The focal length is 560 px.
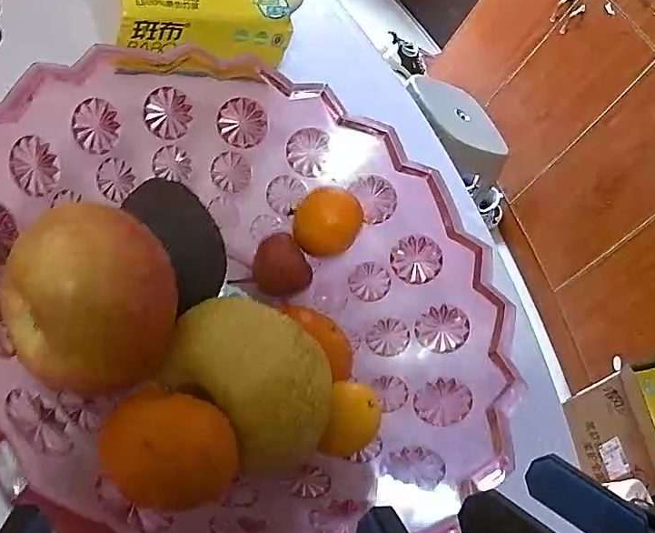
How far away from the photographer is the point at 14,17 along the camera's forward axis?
1.138 feet

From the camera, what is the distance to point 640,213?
58.67 inches

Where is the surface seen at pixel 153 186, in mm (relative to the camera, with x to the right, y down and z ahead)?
(-79, -39, 250)

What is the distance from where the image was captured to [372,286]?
0.309 m

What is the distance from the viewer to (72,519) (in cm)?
13.1

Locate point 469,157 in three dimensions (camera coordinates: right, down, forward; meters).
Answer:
(0.348, -0.268, 1.314)

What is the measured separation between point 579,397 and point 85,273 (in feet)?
5.007

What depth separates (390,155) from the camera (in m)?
0.325

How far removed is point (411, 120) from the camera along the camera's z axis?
50.0cm

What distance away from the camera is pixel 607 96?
156.4cm

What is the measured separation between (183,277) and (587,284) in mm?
1687

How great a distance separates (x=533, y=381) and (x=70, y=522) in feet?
1.106

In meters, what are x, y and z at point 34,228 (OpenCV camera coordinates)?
(-0.092, -0.015, 0.160)

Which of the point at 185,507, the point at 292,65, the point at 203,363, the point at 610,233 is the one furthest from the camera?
the point at 610,233

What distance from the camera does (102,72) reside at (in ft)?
0.828

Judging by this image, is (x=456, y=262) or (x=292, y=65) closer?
(x=456, y=262)

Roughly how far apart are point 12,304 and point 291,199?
0.184m

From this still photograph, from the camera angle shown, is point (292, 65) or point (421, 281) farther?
point (292, 65)

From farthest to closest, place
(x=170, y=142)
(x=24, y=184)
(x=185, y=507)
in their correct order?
(x=170, y=142) > (x=24, y=184) > (x=185, y=507)

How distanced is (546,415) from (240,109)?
0.943ft

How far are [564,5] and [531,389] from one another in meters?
1.757

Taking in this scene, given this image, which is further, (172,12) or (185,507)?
(172,12)

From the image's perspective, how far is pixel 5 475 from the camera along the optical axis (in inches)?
5.01
